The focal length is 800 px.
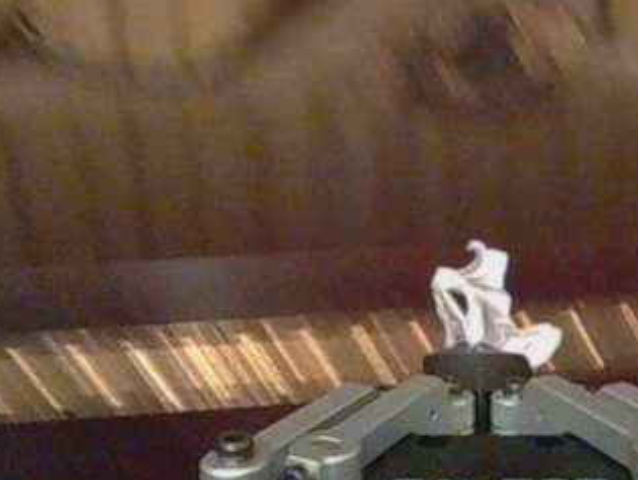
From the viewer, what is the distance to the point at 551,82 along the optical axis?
1.551m

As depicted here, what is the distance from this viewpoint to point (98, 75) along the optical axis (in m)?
1.887

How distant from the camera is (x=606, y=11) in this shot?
1.818 m

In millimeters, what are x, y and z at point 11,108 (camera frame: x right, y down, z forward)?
(-656, -287, 1794)

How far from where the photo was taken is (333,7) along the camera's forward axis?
181.1 centimetres

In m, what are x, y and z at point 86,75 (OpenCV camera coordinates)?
(-0.529, -0.380, 1.887)

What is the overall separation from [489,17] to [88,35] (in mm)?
1310

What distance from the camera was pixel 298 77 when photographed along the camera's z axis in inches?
71.32

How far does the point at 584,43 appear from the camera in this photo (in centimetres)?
158.3

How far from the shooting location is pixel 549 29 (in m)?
1.557

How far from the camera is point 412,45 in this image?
1592 mm

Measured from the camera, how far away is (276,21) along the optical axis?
1859 millimetres

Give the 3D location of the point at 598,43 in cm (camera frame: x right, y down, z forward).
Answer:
(59.5, -41.9, 160.9)
